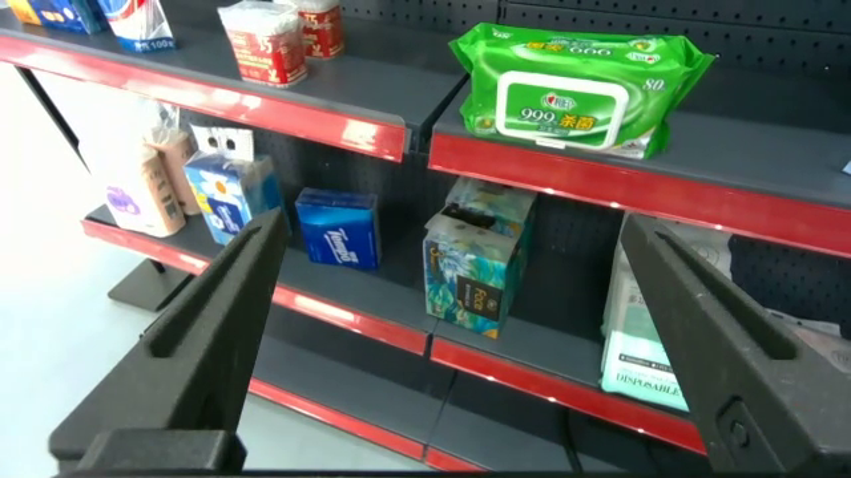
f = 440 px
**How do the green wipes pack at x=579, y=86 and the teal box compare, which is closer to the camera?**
the green wipes pack

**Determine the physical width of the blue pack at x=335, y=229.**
roughly 0.149 meters

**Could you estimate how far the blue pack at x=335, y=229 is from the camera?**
roughly 0.817 meters

